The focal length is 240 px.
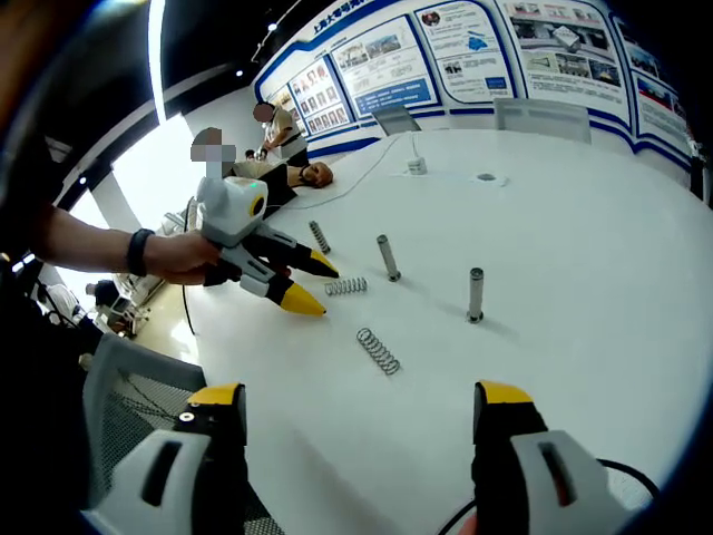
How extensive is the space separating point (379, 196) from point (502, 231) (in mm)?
278

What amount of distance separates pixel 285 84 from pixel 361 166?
11.663ft

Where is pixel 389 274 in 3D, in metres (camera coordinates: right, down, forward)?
(0.033, -0.002, 0.273)

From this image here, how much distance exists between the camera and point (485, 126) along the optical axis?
1.55m

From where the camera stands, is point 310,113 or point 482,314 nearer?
point 482,314

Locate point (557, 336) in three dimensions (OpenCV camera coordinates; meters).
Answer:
(0.174, 0.053, 0.149)

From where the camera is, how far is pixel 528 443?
0.06 meters

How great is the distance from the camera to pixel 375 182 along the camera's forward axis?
556 millimetres

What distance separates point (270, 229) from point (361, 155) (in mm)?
732

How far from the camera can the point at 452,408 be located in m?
0.15

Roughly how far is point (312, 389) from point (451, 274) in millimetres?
190

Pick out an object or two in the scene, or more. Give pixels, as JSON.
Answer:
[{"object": "mesh chair", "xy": [124, 414]}]

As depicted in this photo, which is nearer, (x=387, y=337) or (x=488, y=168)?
(x=387, y=337)

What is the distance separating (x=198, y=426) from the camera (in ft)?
0.26

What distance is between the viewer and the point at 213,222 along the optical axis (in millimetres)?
205

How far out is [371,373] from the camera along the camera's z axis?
19.6 centimetres

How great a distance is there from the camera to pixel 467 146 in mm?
599

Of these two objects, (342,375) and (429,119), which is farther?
(429,119)
